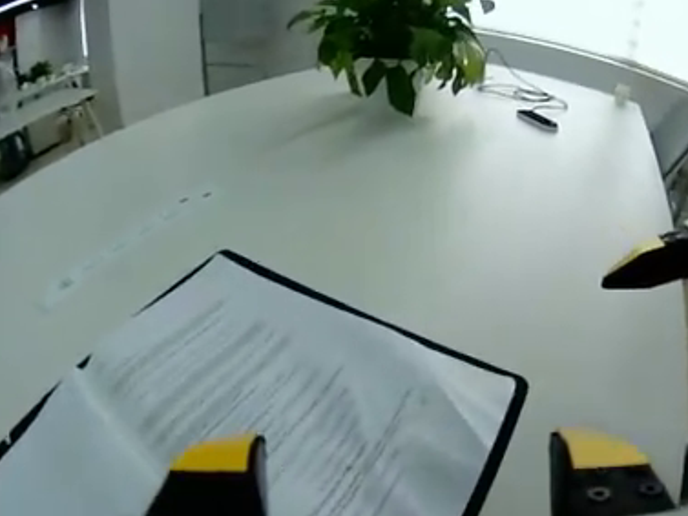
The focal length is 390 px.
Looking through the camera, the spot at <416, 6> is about 636mm away.
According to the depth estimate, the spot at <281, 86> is 1072mm from the camera.
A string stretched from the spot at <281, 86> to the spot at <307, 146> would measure 560mm.
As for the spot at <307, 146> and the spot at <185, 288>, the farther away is the spot at <307, 146>.
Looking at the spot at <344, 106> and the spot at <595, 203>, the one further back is the spot at <344, 106>.
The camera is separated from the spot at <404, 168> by 554mm.
